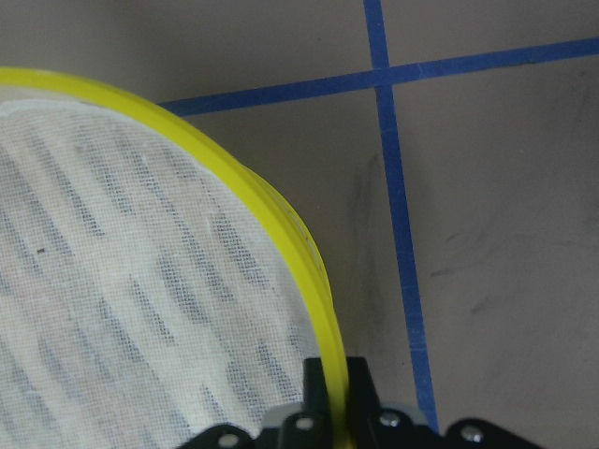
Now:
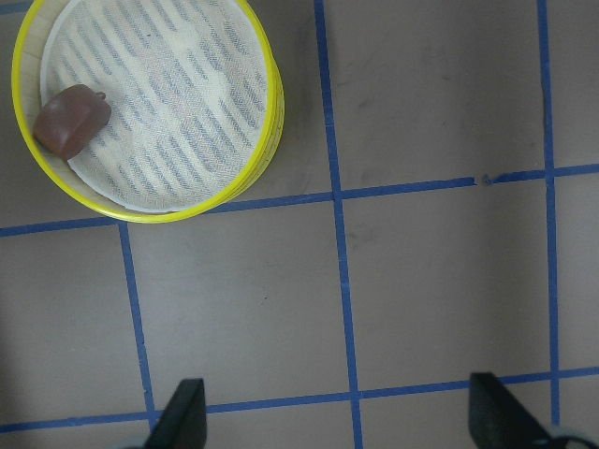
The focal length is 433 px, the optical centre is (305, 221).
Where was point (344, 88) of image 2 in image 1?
[446, 285]
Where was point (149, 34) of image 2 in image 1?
[41, 246]
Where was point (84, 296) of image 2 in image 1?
out of view
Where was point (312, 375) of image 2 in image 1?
out of view
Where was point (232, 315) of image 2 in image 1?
out of view
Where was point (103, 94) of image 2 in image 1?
out of view
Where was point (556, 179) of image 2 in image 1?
out of view
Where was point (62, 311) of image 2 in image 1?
out of view
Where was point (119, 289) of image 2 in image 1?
out of view
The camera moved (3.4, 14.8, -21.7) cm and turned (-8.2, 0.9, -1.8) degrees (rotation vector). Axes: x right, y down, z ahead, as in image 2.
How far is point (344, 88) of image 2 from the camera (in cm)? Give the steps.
In image 1: (446, 285)
Lens distortion: small
Corrected for the turn = (446, 285) rotated by (8.2, -0.9, 1.8) degrees = (436, 227)
Shift in y = 227 − 88 = 139 px
Pixels from centre = 227 − 221 = 6 px
Depth = (focal length × move down − pixels from centre × move ahead) / shift = (433 × 14.8 − 6 × (-21.7)) / 139 = (6408.4 − (-130.2)) / 139 = 6538.6 / 139 = 47.0 cm
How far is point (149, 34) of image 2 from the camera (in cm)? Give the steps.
In image 1: (41, 246)
Lens distortion: small
Corrected for the turn = (41, 246) rotated by (8.2, -0.9, 1.8) degrees = (31, 175)
Shift in y = 175 − 34 = 141 px
Pixels from centre = 175 − 221 = -46 px
Depth = (focal length × move down − pixels from centre × move ahead) / shift = (433 × 14.8 − (-46) × (-21.7)) / 141 = (6408.4 − 998.2) / 141 = 5410.2 / 141 = 38.4 cm
